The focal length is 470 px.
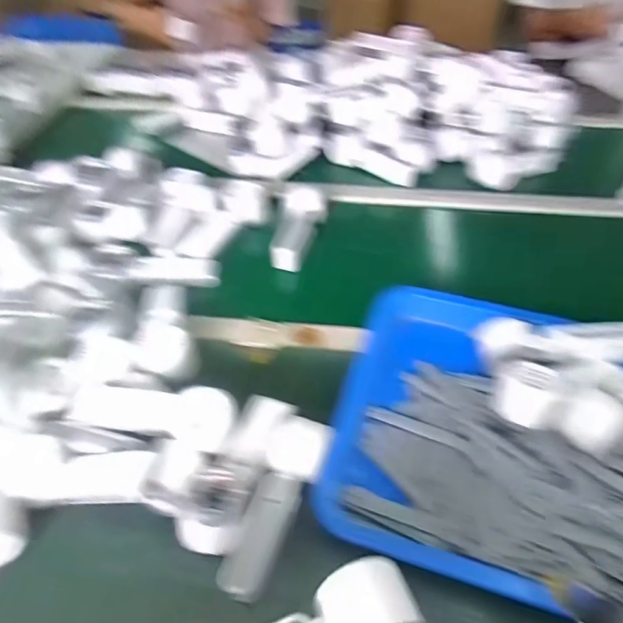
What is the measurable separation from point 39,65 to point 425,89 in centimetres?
98.8

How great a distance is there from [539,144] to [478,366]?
23.46 inches

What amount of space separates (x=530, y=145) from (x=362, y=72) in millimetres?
361

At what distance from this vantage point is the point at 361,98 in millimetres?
911

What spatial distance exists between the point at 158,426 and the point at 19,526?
5.98 inches

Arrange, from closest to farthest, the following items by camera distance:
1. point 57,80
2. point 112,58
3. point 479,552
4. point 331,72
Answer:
point 479,552
point 331,72
point 57,80
point 112,58

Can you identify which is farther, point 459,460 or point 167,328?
point 167,328

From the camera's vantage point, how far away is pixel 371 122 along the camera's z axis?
91.4cm

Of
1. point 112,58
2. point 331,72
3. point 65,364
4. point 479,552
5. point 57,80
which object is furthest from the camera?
point 112,58

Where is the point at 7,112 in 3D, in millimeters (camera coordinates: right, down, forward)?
(-661, -433, 1022)

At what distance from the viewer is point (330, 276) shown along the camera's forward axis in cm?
104.0

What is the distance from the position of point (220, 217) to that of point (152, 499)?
1.547 feet

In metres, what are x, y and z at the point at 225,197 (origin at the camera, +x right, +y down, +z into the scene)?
(-0.143, -0.189, 0.782)

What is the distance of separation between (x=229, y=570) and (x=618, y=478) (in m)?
0.378

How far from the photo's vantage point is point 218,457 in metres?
0.468

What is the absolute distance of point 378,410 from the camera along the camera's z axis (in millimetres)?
518

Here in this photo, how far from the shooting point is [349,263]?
106.3 cm

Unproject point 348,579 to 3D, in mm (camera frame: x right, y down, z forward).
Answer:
(23, 166, 291)

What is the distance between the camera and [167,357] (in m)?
0.567

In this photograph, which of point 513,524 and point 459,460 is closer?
point 513,524

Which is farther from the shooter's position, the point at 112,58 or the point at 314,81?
the point at 112,58

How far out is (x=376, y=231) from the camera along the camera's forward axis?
1.095 meters

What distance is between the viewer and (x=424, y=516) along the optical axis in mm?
450
